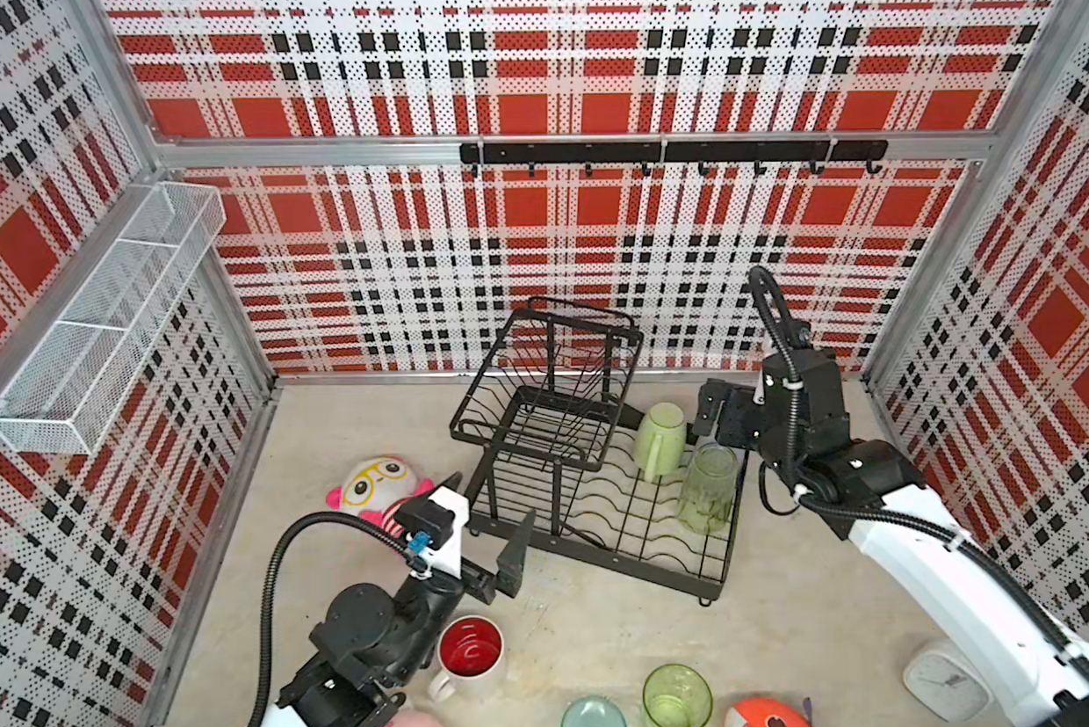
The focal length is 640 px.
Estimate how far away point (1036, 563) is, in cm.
87.1
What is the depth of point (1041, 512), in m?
0.863
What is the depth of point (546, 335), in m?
1.003
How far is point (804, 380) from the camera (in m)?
0.557
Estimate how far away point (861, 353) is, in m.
1.231
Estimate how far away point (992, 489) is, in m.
0.959
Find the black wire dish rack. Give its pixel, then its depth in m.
(556, 470), 0.823 m
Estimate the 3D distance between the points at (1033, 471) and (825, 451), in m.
0.519
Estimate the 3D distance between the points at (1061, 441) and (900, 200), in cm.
42.6
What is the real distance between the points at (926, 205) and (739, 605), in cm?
68.6
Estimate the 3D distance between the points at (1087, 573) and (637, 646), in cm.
56.3
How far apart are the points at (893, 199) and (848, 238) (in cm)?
8.6
